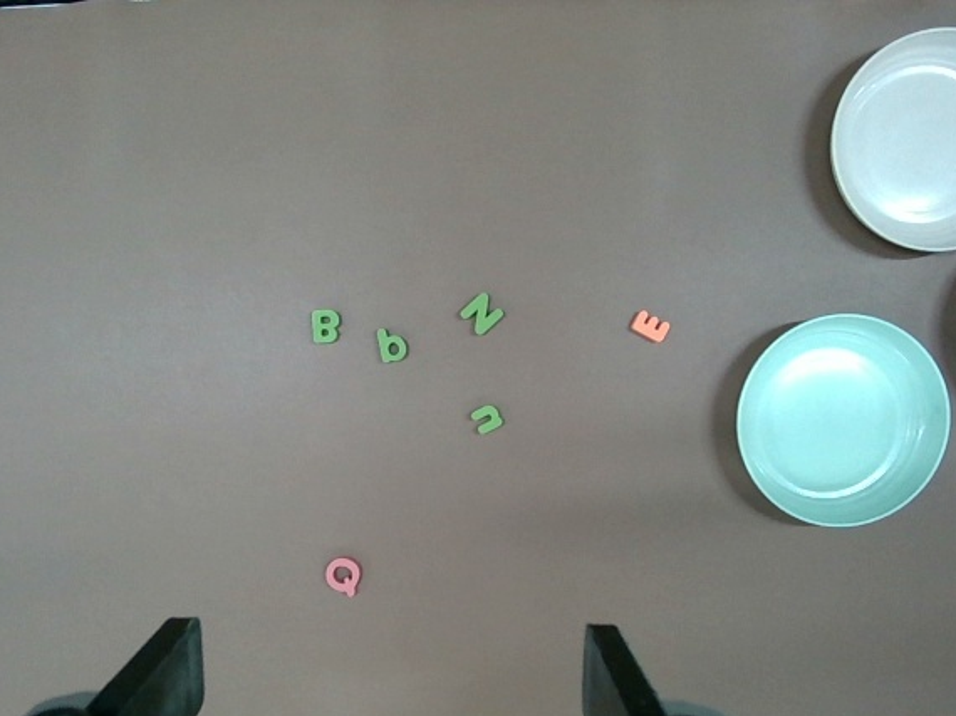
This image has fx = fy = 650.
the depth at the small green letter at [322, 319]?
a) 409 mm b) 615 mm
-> b
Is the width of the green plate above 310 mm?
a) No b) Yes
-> a
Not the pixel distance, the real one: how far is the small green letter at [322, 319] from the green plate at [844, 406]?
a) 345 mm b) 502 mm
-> b
